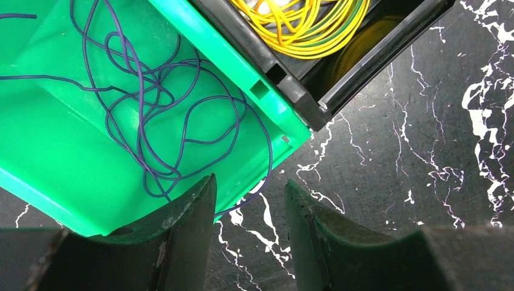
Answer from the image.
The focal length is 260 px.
How far must you still advance to be level with the green bin at [55, 151]? 1.0 cm
Operator question: is the green bin at [55, 151] on the right of the gripper? Nope
